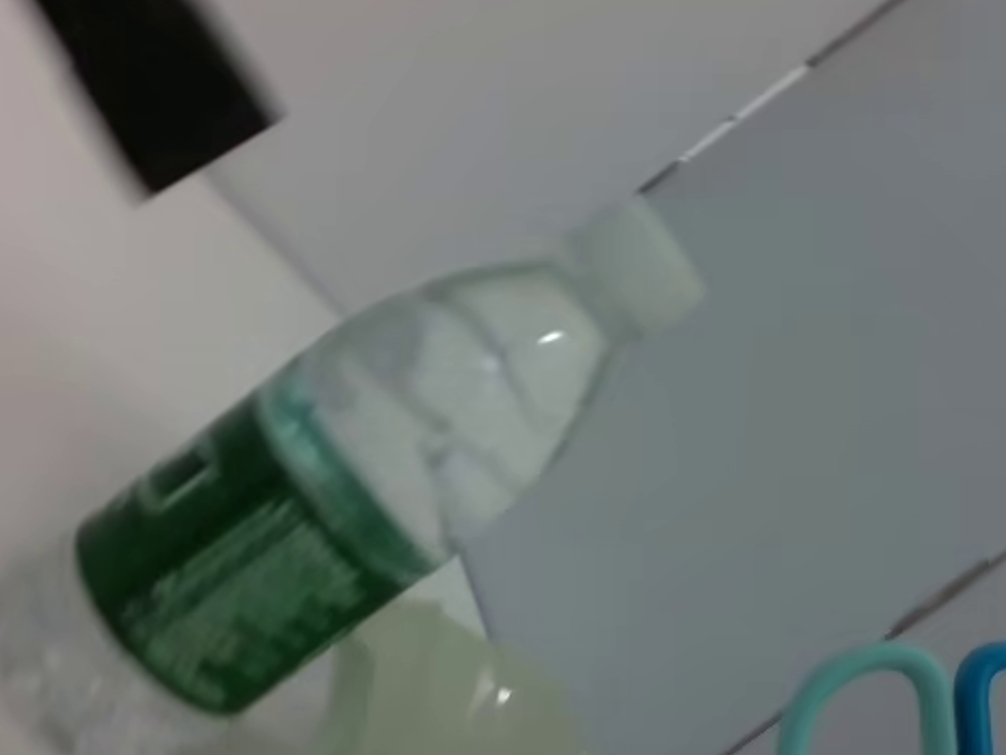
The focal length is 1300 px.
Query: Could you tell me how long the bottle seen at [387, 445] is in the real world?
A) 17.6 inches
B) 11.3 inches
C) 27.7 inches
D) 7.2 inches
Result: D
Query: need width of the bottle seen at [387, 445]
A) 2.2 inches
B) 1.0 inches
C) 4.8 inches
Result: A
